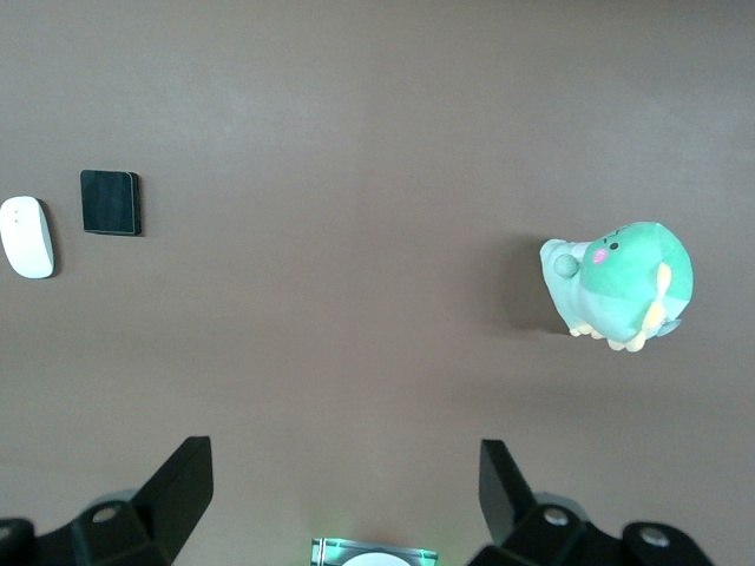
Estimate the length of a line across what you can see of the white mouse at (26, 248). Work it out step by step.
Physical span ≈ 10.9 cm
Edges: (16, 198), (33, 277)
Span in the image = sqrt((33 - 16)^2 + (277 - 198)^2) = 81 px
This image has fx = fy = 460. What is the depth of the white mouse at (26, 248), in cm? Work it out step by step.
Distance from the camera = focal length * physical span / span in the image = 460 * 10.9 / 81 = 61.9 cm
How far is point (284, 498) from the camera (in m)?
0.699
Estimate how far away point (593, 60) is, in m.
0.564
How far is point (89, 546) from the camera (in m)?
0.096
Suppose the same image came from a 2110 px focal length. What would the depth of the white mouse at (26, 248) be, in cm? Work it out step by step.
Distance from the camera = focal length * physical span / span in the image = 2110 * 10.9 / 81 = 283.9 cm
